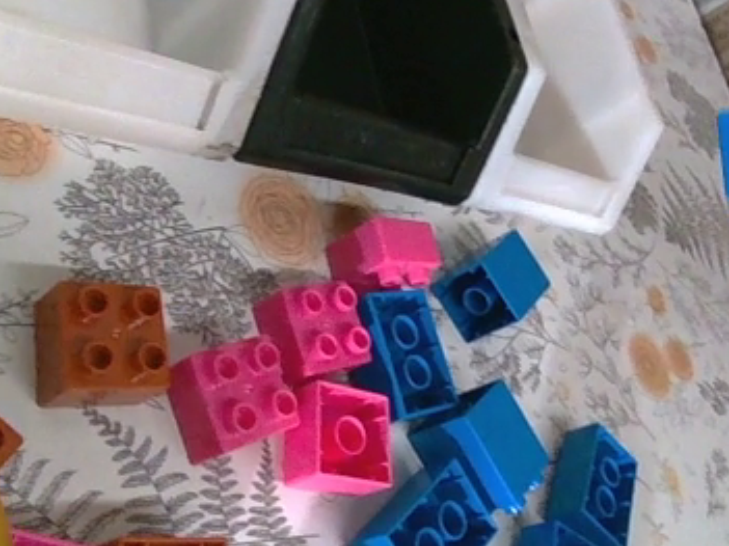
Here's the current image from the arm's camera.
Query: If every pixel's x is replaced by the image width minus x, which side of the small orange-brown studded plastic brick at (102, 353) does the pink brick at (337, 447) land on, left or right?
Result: left
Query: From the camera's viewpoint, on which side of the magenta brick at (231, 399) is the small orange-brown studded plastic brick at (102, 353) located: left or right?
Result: left
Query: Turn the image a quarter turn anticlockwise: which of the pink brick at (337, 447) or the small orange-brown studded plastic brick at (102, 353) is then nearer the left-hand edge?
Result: the small orange-brown studded plastic brick
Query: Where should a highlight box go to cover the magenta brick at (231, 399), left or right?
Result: left
